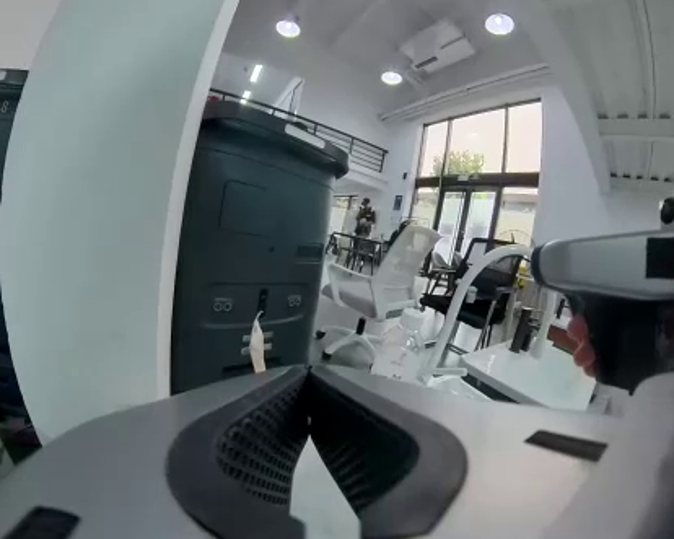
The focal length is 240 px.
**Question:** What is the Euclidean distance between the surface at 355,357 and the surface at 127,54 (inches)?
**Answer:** 67.9 inches

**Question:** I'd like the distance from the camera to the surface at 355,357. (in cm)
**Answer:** 162.6 centimeters

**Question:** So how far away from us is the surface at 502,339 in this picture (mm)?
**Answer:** 1665 millimeters

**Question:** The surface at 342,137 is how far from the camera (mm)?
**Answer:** 5736 millimeters

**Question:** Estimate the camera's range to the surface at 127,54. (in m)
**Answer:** 0.143 meters

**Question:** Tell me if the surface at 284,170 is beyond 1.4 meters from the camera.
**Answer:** nope

